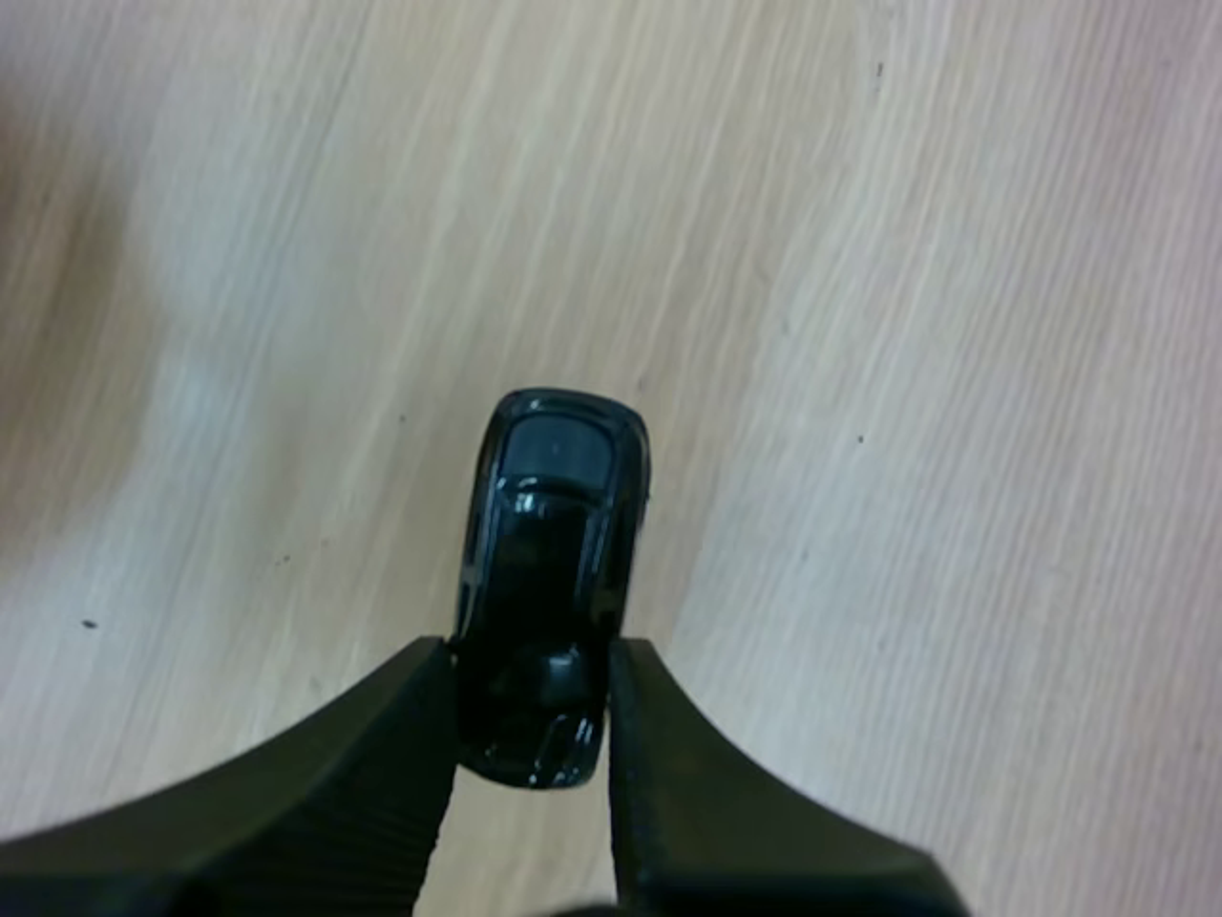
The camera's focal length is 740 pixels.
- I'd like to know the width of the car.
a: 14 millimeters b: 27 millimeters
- b: 27 millimeters
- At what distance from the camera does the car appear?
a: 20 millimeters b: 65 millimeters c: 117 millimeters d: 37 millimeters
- c: 117 millimeters
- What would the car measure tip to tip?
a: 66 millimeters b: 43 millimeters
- a: 66 millimeters
